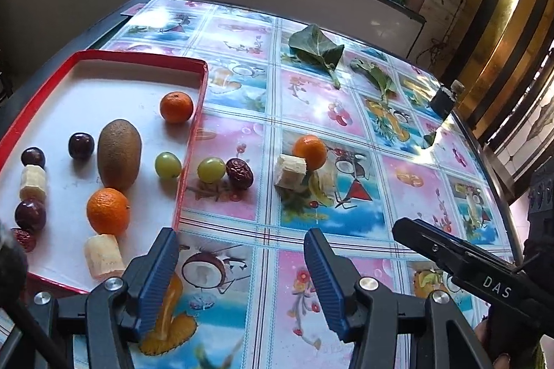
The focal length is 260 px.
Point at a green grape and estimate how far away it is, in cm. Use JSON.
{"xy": [212, 167], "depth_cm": 22.5}
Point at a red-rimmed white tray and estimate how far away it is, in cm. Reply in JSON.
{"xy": [96, 87], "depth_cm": 28.4}
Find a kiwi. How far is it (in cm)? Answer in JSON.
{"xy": [120, 145], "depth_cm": 18.8}
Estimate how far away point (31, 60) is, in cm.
123.6
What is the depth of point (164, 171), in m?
0.21
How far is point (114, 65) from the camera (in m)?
0.30
